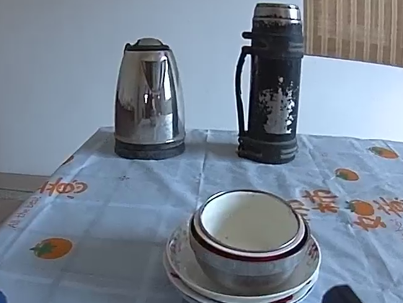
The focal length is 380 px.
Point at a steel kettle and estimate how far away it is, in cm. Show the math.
Pixel: (150, 98)
Opposite edges: (115, 98), (182, 98)
Apparent size = 182 - 115 = 67 px
Real size ≈ 14.7 cm
Distance = focal length × real size / apparent size = 380 × 14.7 / 67 = 83.4 cm
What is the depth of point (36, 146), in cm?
241.1
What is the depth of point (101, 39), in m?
2.04
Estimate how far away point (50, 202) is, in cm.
62.8
